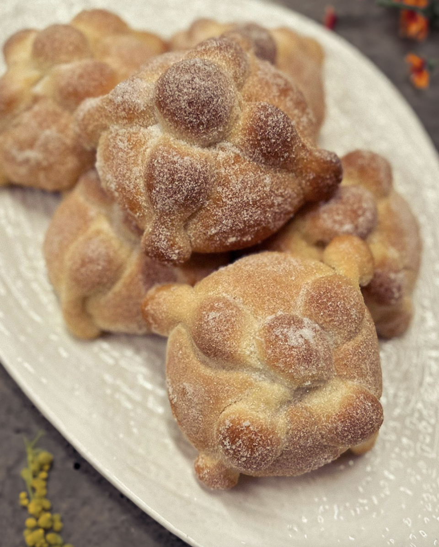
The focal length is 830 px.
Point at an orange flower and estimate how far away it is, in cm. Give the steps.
Position in the image: (418, 70)
Edges: (412, 53), (424, 88)
Size in the image = √((424 − 412)² + (88 − 53)²) = 37 px
Real size ≈ 2.1 cm
Depth = focal length × real size ÷ size in the image = 830 × 2.1 ÷ 37 = 47.1 cm
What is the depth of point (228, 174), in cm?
30.9
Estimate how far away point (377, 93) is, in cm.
41.5
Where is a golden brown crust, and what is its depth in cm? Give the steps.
Position in the image: (206, 150)
Edges: (79, 128), (339, 172)
Size in the image = √((339 − 79)² + (172 − 128)²) = 264 px
Real size ≈ 10.0 cm
Depth = focal length × real size ÷ size in the image = 830 × 10.0 ÷ 264 = 31.4 cm
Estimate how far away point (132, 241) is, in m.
0.341
